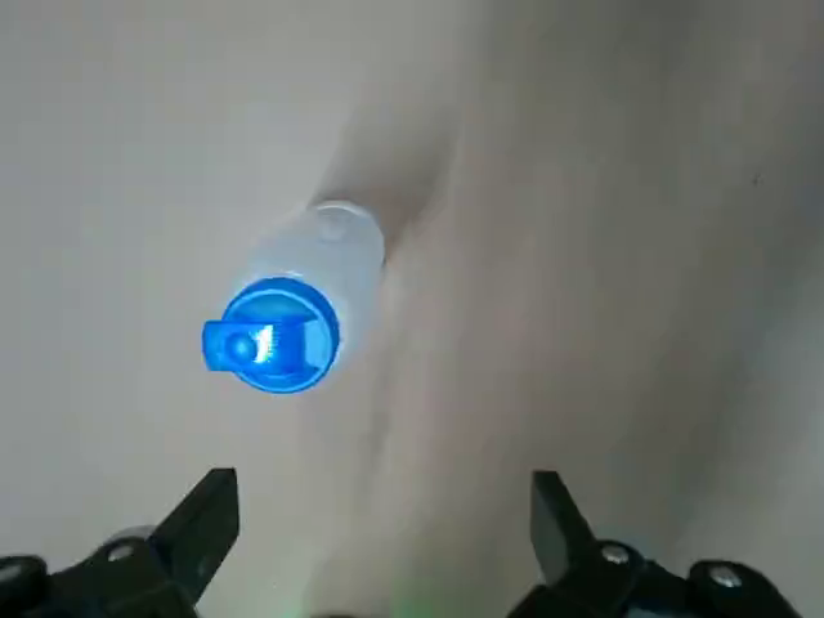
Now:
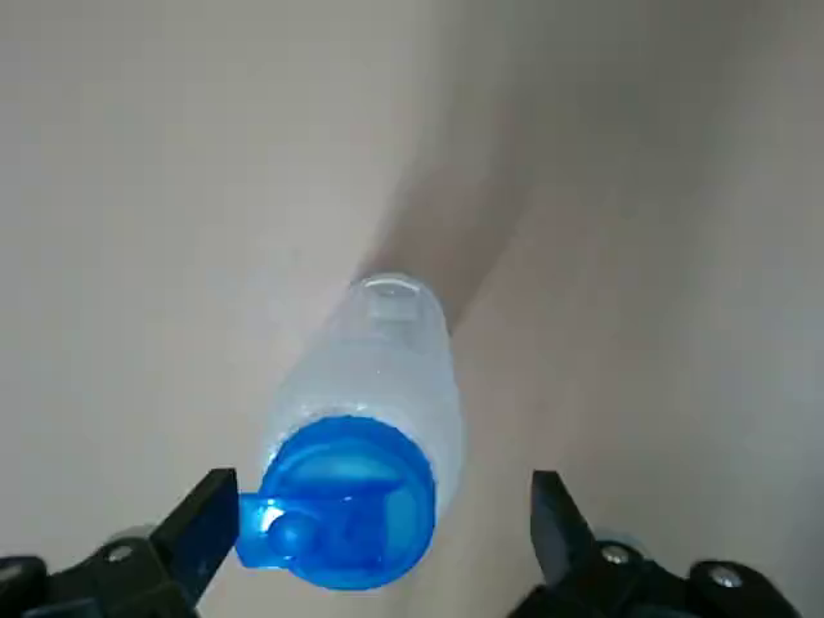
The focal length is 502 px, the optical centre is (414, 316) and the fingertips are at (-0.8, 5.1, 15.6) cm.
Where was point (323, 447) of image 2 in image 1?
[265, 292]
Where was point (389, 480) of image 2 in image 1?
[306, 316]
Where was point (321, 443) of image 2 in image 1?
[264, 290]
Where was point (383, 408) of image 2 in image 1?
[307, 275]
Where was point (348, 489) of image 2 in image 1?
[280, 319]
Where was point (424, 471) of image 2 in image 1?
[328, 313]
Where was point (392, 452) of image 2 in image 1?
[308, 300]
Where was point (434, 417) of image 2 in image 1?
[346, 288]
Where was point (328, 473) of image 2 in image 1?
[268, 309]
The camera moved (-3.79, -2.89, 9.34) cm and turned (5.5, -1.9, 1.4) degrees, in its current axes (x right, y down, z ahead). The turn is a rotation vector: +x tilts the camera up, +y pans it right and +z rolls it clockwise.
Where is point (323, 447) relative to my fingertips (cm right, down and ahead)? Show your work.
Match in image 1: (265, 292)
Lens distortion: small
Corrected for the turn = (265, 292) rotated by (-5.5, 1.9, -1.4) degrees = (283, 344)
Parallax in y = 344 − 447 = -103 px
Pixels from centre = 344 − 316 = 28 px
Depth = (focal length × move down − pixels from centre × move ahead) ÷ parallax = (502 × (-2.89) − 28 × 9.34) ÷ (-103) = (-1450.78 − 261.52) ÷ (-103) = -1712.3 ÷ (-103) = 16.6 cm
Right of the camera = (x − centre x) × depth ÷ focal length = (323 − 414) × 16.6 ÷ 502 = -3.0 cm
Down from the camera = (y − centre y) × depth ÷ focal length = (447 − 316) × 16.6 ÷ 502 = 4.3 cm
From the fingertips = (right, down, depth) − fingertips = (-3.0, 4.3, 16.6) − (-0.8, 5.1, 15.6) = (-2.2, -0.8, 1.0) cm
Would the fingertips close on that exact spot? maybe
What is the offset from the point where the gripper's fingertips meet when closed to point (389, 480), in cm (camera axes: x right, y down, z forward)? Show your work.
Match in image 1: (306, 316)
Lens distortion: small
Corrected for the turn = (306, 316) rotated by (-5.5, 1.9, -1.4) degrees = (323, 367)
Parallax in y = 367 − 480 = -113 px
Pixels from centre = 367 − 316 = 51 px
Depth = (focal length × move down − pixels from centre × move ahead) ÷ parallax = (502 × (-2.89) − 51 × 9.34) ÷ (-113) = (-1450.78 − 476.34) ÷ (-113) = -1927.12 ÷ (-113) = 17.1 cm
Right of the camera = (x − centre x) × depth ÷ focal length = (389 − 414) × 17.1 ÷ 502 = -0.9 cm
Down from the camera = (y − centre y) × depth ÷ focal length = (480 − 316) × 17.1 ÷ 502 = 5.6 cm
From the fingertips = (right, down, depth) − fingertips = (-0.9, 5.6, 17.1) − (-0.8, 5.1, 15.6) = (-0.1, 0.5, 1.5) cm
Would the fingertips close on that exact spot? maybe
